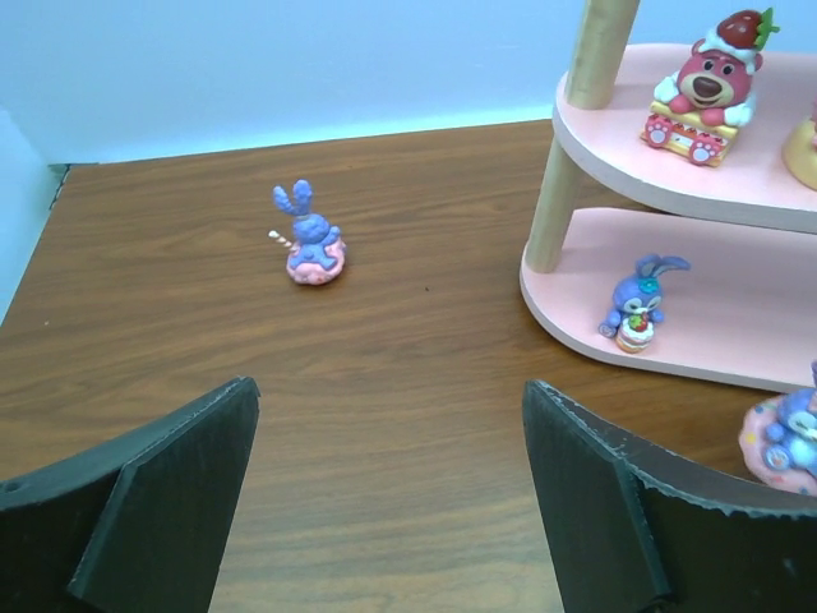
1. How far ahead of the fingertips is the purple-blue long-eared bunny toy @ [640, 293], measured along the gripper's pointing direction?
17.7 cm
2. Sideways adjustment for the creature @ [793, 434]?
23.6 cm to the right
3. Must the end effector translate rightward to align with the purple-blue long-eared bunny toy @ [640, 293]? True or false?
True
4. Along the approach direction, how far must the gripper still advance to reach the creature @ [793, 434]?
6.0 cm
5. The lowest pink board @ [738, 326] — depth?
41.6 cm
6. lateral offset of the lowest pink board @ [738, 326] from the gripper fingers?
28.1 cm to the right
